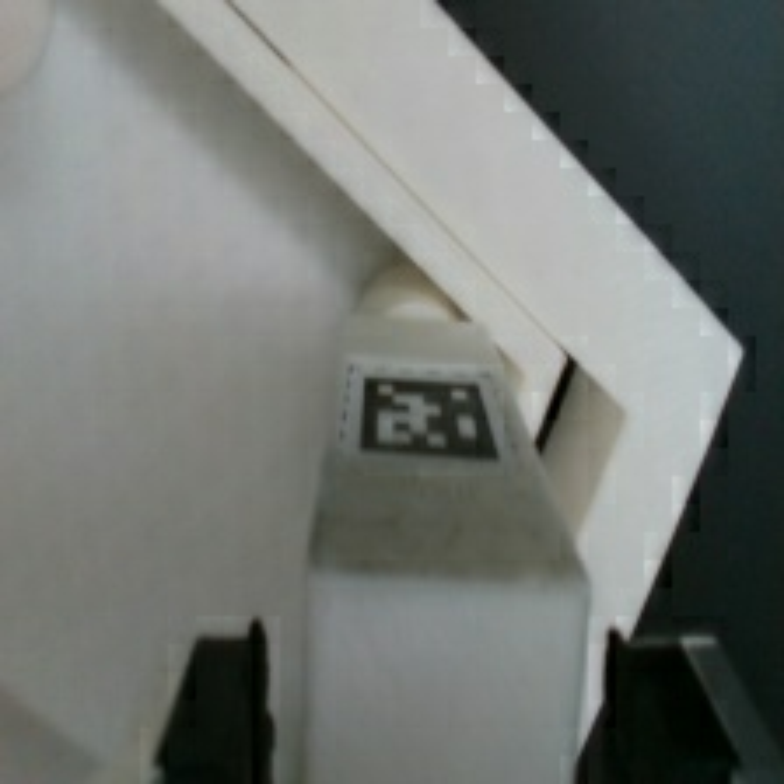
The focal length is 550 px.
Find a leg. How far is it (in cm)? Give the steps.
Pixel: (439, 526)
Opposite edges: (309, 548), (575, 555)
Span in the image = sqrt((575 - 309)**2 + (555 - 548)**2) = 266 px
True span ~ 2.9 cm
Depth = focal length * true span / span in the image = 550 * 2.9 / 266 = 6.0 cm
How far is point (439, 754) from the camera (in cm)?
6.0
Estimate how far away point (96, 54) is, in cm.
13.1
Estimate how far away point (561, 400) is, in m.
0.14
